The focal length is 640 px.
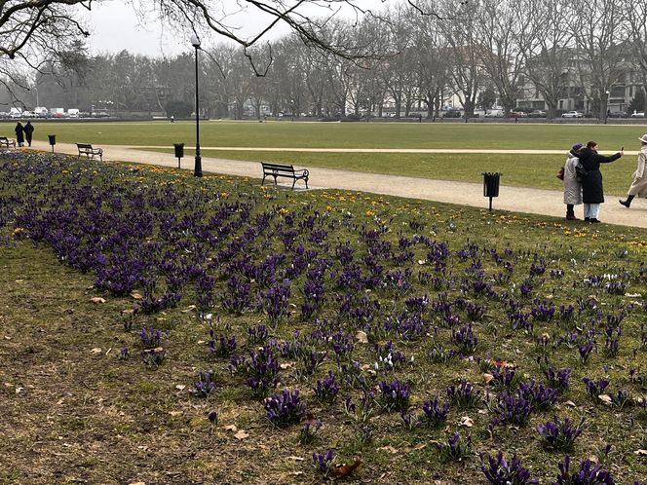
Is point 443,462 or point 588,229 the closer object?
point 443,462

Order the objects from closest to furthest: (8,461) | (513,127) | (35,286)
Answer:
1. (8,461)
2. (35,286)
3. (513,127)

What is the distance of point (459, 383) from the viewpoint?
447 cm

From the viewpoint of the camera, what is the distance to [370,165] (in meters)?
25.3

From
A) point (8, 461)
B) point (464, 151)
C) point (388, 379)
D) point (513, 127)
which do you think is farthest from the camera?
point (513, 127)

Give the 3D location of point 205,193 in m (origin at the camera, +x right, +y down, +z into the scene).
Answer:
(-2.67, -1.11, 14.52)

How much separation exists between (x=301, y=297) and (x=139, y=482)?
11.7ft

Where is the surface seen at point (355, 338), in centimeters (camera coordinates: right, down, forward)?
(27, 81, 545)

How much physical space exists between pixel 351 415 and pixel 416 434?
1.38 ft

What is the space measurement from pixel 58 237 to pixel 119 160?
18.7 metres

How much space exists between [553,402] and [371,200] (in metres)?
10.9

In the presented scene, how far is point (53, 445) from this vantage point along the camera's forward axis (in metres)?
3.64

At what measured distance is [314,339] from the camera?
5.31 m

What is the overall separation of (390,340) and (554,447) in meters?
1.85

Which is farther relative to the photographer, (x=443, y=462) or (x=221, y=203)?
(x=221, y=203)

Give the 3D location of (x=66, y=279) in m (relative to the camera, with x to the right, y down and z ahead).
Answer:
(-2.92, 0.41, 7.32)

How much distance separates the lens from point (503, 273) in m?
7.77

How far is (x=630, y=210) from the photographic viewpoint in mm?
14109

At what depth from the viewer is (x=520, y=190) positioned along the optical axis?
57.3 feet

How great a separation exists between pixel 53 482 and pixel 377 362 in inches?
93.0

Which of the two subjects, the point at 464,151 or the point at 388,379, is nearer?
the point at 388,379

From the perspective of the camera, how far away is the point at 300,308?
6277mm

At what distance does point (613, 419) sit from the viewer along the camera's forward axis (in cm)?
397
